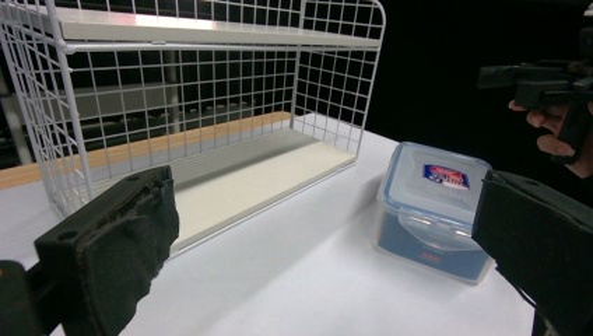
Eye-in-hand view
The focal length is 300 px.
Input: The spot at pixel [181, 308] is how far from the camera (centimeters)?
Output: Approximately 24.1 centimeters
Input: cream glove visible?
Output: No
Input: If you measured straight from the spot at pixel [551, 76] to the spot at pixel [578, 286] with a ruler, what would you get (centimeters)?
Output: Approximately 37.0 centimeters
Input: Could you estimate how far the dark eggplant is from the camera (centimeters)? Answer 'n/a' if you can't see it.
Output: n/a
Input: camera to the container distance pls
Give it in centimeters. Answer 'n/a' if you can't see it.
Output: Approximately 30.0 centimeters
